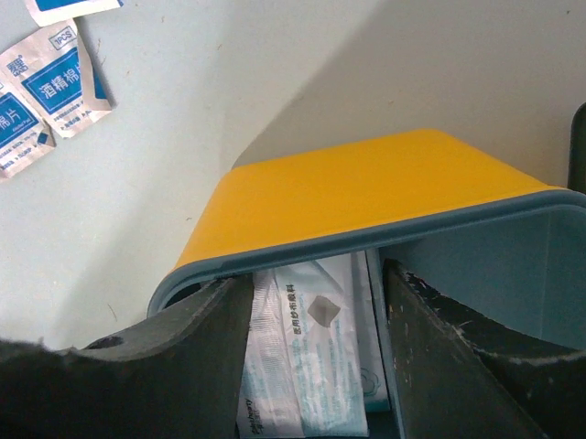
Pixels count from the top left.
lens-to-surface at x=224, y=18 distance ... 8.2 in.
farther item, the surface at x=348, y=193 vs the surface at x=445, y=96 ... The surface at x=445, y=96.
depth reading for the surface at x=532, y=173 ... 9.7 in.
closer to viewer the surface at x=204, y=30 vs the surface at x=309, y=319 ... The surface at x=309, y=319.
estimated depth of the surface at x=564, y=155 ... 9.5 in.
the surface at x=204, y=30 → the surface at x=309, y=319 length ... 6.3 in.
